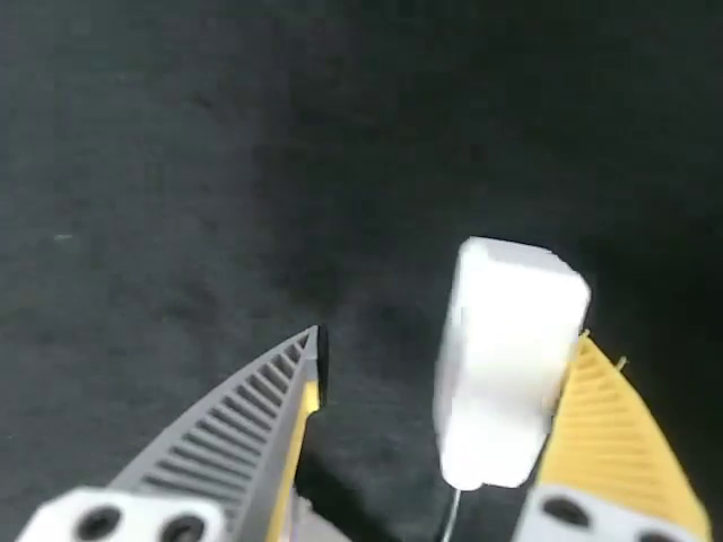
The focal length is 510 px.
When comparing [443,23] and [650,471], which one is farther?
[443,23]

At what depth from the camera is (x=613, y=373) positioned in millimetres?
105

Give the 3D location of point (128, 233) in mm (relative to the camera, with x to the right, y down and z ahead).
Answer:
(-58, -8, 134)

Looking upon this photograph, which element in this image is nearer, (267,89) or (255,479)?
(255,479)

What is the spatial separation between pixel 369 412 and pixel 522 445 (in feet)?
0.146

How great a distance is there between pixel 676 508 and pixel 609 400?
2.5 centimetres

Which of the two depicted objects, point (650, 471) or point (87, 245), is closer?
point (650, 471)

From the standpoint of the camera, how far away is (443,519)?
0.481ft

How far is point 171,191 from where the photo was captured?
130 mm

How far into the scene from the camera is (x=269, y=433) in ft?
0.315

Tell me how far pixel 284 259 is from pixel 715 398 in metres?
0.116

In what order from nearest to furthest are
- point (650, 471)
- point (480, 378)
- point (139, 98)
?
point (650, 471) → point (480, 378) → point (139, 98)

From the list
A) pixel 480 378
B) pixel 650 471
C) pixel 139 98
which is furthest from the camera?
pixel 139 98

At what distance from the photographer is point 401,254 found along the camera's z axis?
0.422ft

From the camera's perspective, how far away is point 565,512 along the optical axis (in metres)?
0.075

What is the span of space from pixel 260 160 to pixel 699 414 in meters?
0.129

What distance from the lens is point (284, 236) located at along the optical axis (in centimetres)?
13.0

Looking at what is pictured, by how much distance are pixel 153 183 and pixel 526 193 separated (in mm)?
92

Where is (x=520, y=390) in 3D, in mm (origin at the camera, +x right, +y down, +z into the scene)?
(35, 26, 105)

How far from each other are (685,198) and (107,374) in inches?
6.09

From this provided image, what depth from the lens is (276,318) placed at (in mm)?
136

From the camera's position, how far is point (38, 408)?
150mm

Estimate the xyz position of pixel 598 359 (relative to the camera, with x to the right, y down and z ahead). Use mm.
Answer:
(53, 20, 109)
